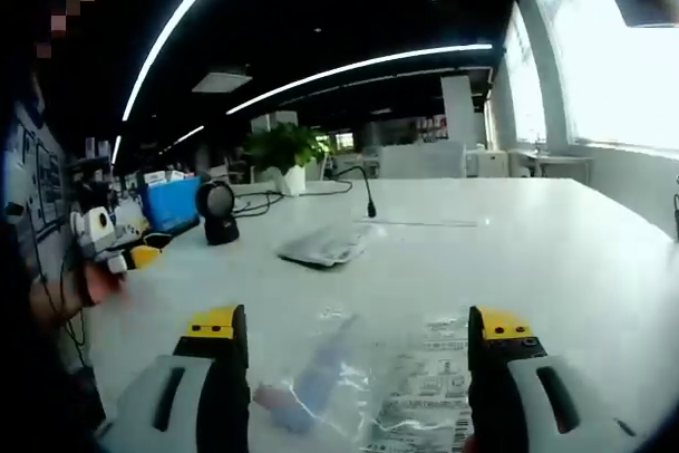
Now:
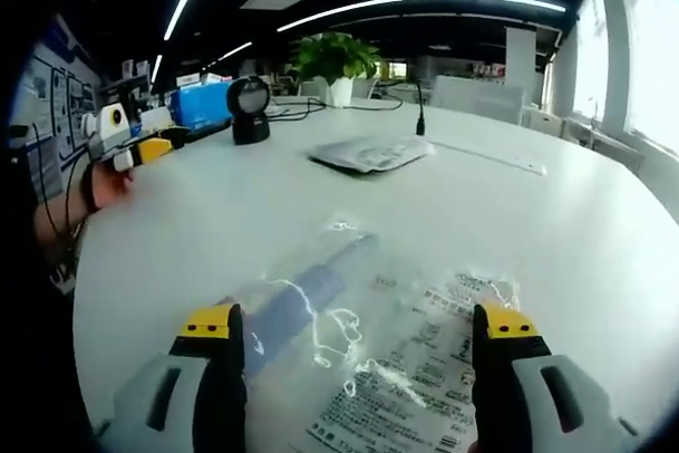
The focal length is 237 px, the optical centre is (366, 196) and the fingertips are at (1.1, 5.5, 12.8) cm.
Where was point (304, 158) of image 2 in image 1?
[274, 257]
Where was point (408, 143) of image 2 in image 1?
[362, 230]
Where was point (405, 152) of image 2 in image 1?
[361, 240]
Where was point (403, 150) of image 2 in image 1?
[358, 238]
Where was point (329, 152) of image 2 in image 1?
[294, 249]
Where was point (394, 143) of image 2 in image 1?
[350, 232]
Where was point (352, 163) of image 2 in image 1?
[317, 258]
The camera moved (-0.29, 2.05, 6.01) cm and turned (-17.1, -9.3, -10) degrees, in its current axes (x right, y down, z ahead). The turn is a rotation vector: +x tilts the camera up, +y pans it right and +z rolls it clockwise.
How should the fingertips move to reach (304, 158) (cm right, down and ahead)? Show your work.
Same point in image 1: (274, 257)
Lens distortion: too large to triangulate
Depth ≈ 34.2 cm
Right of the camera ≈ -9.2 cm
Down from the camera ≈ -5.6 cm
From the fingertips = (right, down, depth) - fingertips = (-9.2, -5.6, 34.2) - (1.1, 5.5, 12.8) = (-10.3, -11.1, 21.4) cm
Would the fingertips close on that exact spot? no
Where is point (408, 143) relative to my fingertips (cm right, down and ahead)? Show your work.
Same point in image 1: (362, 230)
Lens distortion: too large to triangulate
Depth ≈ 35.3 cm
Right of the camera ≈ 6.4 cm
Down from the camera ≈ -8.1 cm
From the fingertips = (right, down, depth) - fingertips = (6.4, -8.1, 35.3) - (1.1, 5.5, 12.8) = (5.3, -13.6, 22.5) cm
Would the fingertips close on that exact spot? no
